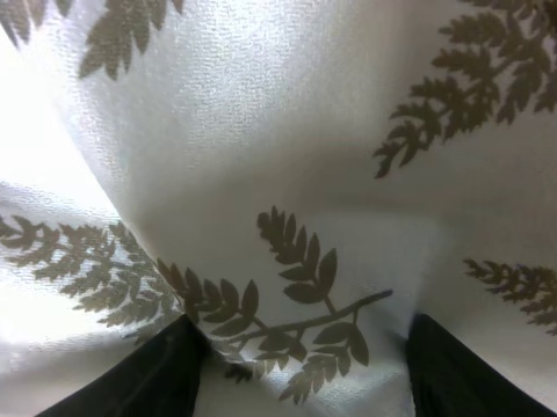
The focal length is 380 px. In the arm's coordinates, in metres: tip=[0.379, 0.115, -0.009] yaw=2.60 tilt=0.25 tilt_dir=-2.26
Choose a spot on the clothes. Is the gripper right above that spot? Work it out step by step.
Clothes: pixel (319, 151)
Going straight down, the gripper lands at: (303, 345)
Gap right in the image ≈ 0.003 m
Gap up in the image ≈ 0.049 m
Image right, in the arm's axes = (cos(yaw), sin(yaw)) = (cos(2.60), sin(2.60)) = (-0.857, 0.516)
Image up, in the arm's axes = (-sin(yaw), cos(yaw)) = (-0.516, -0.857)
Move = gap right × image right + gap up × image up = 0.003 × (-0.857, 0.516) + 0.049 × (-0.516, -0.857) = (-0.028, -0.040) m
New position = tip + move = (0.379, 0.115) + (-0.028, -0.040) = (0.351, 0.075) m
Length of the move = √((-0.028)² + (-0.040)²) = 0.049 m
Lined up (within 0.02 m)? 0.049 ≥ 0.02, so no
